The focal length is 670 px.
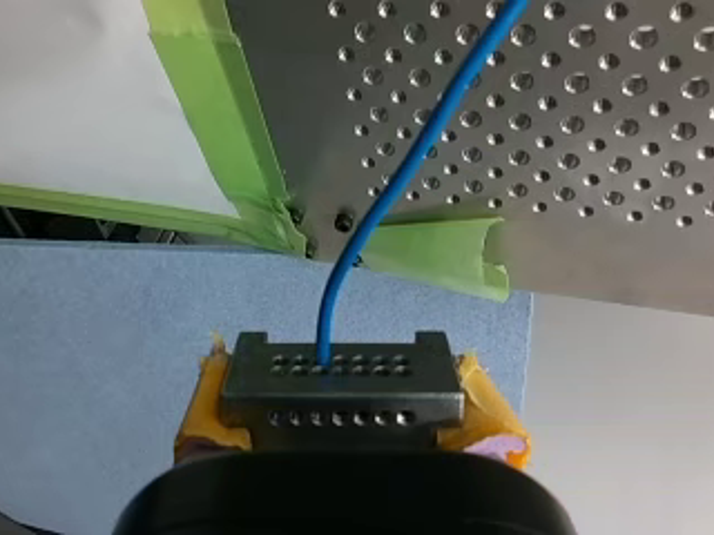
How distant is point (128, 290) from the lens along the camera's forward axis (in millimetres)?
475

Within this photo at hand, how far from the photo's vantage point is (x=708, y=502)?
0.63 metres

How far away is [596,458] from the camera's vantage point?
61.9 cm

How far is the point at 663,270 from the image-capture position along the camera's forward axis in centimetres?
33.3

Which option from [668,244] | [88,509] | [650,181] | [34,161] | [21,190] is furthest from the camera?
[88,509]

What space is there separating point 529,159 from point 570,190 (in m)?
0.03

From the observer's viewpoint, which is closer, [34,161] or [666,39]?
[666,39]

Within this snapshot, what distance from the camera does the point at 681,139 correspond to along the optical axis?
0.27 metres

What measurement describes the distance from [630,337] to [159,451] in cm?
42.1

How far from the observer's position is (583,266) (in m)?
0.35

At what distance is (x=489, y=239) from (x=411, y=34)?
4.91 inches

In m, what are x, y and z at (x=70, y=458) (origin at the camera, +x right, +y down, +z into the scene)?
(-0.292, 0.194, 0.669)

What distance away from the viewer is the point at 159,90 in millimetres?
333

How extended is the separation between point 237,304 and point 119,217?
0.320 ft

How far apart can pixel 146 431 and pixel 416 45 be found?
46.0cm

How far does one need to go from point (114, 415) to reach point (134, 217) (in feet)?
0.78

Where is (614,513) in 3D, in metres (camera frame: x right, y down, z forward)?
(0.262, 0.252, 0.693)

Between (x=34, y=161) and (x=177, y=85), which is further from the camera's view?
(x=34, y=161)

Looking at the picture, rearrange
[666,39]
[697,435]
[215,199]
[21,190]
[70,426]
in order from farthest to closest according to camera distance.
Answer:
[70,426] → [697,435] → [21,190] → [215,199] → [666,39]

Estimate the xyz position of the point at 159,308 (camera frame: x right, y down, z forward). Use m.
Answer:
(-0.144, 0.030, 0.482)

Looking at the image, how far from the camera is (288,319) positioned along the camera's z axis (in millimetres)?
461

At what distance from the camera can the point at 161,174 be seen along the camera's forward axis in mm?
393

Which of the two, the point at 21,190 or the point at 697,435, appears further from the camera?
the point at 697,435
